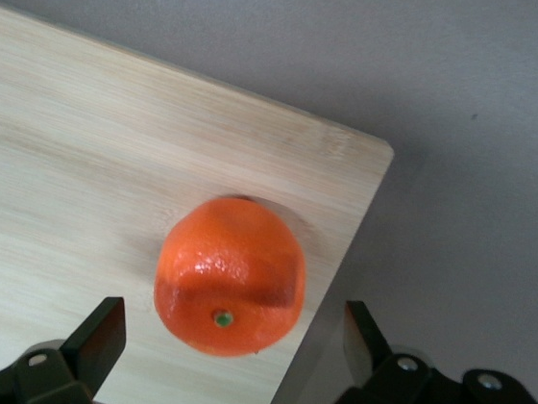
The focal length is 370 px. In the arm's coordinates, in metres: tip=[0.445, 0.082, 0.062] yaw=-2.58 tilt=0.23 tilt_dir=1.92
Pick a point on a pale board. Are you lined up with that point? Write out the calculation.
Pale board: pixel (85, 142)
Going straight down, the gripper lands at: (235, 320)
Gap right in the image ≈ -0.083 m
Gap up in the image ≈ 0.070 m
Image right, in the arm's axes = (cos(yaw), sin(yaw)) = (cos(-2.58), sin(-2.58)) = (-0.846, -0.533)
Image up, in the arm's axes = (-sin(yaw), cos(yaw)) = (0.533, -0.846)
Move = gap right × image right + gap up × image up = -0.083 × (-0.846, -0.533) + 0.070 × (0.533, -0.846) = (0.108, -0.015) m
Goal = tip + move = (0.445, 0.082) + (0.108, -0.015) = (0.553, 0.067) m
Length of the move = √(0.108² + (-0.015)²) = 0.109 m
Lined up (within 0.02 m)? 0.109 ≥ 0.02, so no
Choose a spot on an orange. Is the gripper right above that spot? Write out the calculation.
Orange: pixel (229, 293)
Going straight down, the gripper lands at: (235, 320)
Gap right in the image ≈ -0.002 m
Gap up in the image ≈ 0.013 m
Image right, in the arm's axes = (cos(yaw), sin(yaw)) = (cos(-2.58), sin(-2.58)) = (-0.846, -0.533)
Image up, in the arm's axes = (-sin(yaw), cos(yaw)) = (0.533, -0.846)
Move = gap right × image right + gap up × image up = -0.002 × (-0.846, -0.533) + 0.013 × (0.533, -0.846) = (0.009, -0.010) m
Goal = tip + move = (0.445, 0.082) + (0.009, -0.010) = (0.454, 0.072) m
Length of the move = √(0.009² + (-0.010)²) = 0.013 m
Lined up (within 0.02 m)? 0.013 < 0.02, so yes
